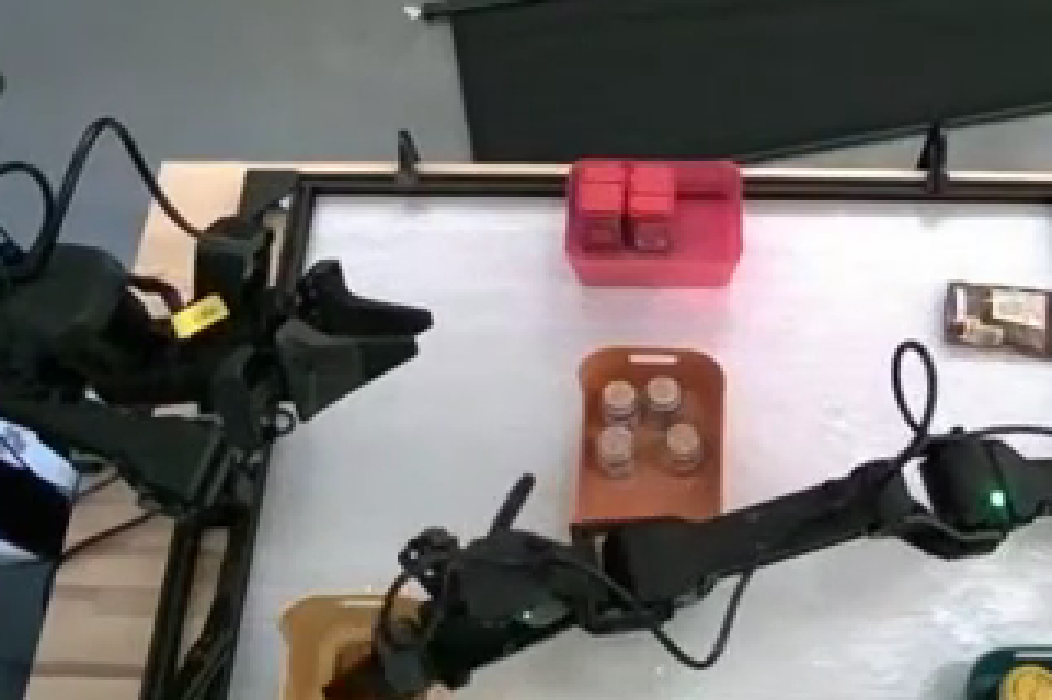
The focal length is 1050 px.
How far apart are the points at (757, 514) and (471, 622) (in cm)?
22.5
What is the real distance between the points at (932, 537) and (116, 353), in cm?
55.1
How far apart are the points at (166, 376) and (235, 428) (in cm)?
9.4
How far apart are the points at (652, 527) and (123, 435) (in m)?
0.473
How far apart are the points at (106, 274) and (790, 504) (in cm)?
46.4
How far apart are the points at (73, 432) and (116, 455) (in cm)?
3.8
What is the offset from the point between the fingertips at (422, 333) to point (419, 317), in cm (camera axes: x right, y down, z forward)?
-0.6, -1.1, 1.6
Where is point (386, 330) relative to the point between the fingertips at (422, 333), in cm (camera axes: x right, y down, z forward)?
-2.9, -0.3, 2.4
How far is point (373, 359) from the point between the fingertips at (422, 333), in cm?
3.8
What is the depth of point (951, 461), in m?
0.782
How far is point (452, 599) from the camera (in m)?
0.775
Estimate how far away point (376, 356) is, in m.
0.628
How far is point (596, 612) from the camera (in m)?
0.737
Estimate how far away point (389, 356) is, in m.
0.630
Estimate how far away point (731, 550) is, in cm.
75.2
